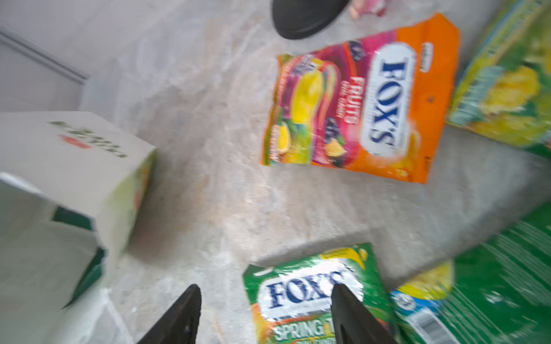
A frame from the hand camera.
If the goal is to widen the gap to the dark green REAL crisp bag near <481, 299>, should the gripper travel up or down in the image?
up
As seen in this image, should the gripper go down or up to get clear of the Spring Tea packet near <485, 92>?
down
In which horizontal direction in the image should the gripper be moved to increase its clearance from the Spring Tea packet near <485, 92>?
left
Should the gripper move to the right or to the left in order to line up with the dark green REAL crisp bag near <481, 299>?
right
